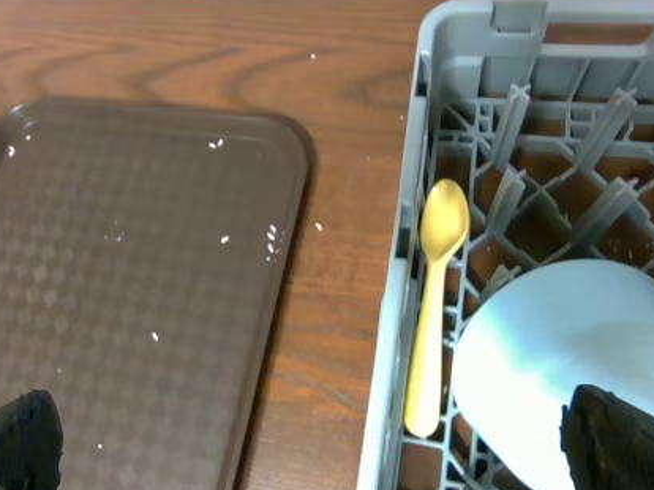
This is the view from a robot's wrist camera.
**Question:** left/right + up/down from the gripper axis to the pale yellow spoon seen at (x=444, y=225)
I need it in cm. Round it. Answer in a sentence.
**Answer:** Go 9 centimetres right and 5 centimetres down.

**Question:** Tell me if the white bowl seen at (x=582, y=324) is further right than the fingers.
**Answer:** Yes.

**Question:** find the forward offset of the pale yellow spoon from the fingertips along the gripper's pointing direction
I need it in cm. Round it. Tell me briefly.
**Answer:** The pale yellow spoon: 23 centimetres.

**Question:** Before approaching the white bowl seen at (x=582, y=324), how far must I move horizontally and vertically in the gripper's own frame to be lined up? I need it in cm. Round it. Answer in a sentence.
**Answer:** Move the gripper 12 centimetres right and 5 centimetres down.

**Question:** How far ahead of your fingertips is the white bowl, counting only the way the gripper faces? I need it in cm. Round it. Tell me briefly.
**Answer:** 11 centimetres along the approach axis.

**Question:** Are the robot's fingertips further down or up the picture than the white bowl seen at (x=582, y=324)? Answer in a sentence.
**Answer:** In the picture, the robot's fingertips appear further down.

